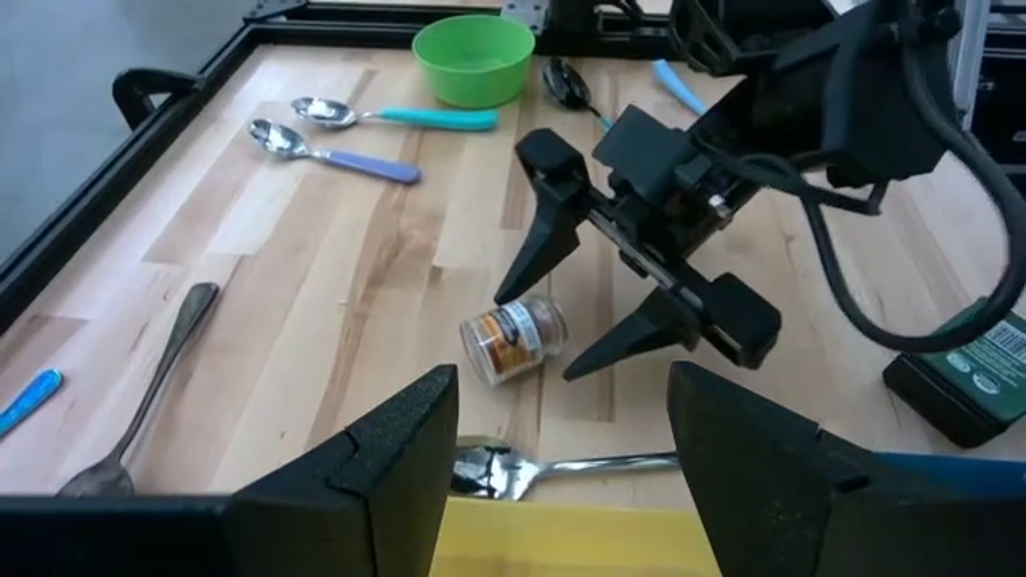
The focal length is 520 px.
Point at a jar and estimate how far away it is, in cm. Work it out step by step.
Pixel: (513, 340)
Opposite edges: (468, 358), (562, 316)
Span in pixels = √((562 - 468)² + (358 - 316)²) = 103 px
Actual span ≈ 6.0 cm
Depth = focal length × actual span / span in pixels = 520 × 6.0 / 103 = 30.3 cm
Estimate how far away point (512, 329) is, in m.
0.296
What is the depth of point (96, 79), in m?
2.319
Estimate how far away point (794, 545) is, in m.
0.066
